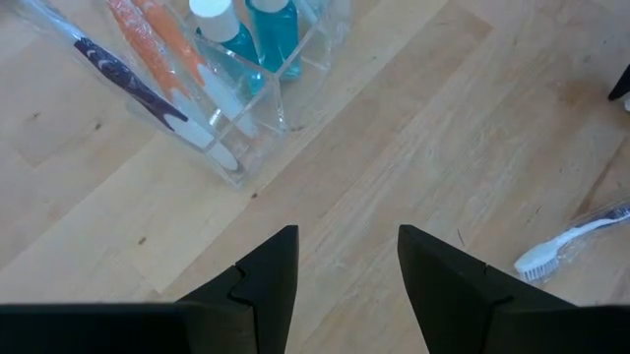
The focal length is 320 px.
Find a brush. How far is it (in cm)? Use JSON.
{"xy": [536, 264], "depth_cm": 21.7}
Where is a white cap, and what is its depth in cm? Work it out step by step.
Pixel: (220, 25)
Edges: (197, 21), (239, 21)
Size in pixels = 239 − 197 = 42 px
Actual size ≈ 2.3 cm
Depth = focal length × actual size ÷ size in pixels = 320 × 2.3 ÷ 42 = 17.5 cm
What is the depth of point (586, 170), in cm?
24.8
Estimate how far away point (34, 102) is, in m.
0.253
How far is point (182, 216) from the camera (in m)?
0.230
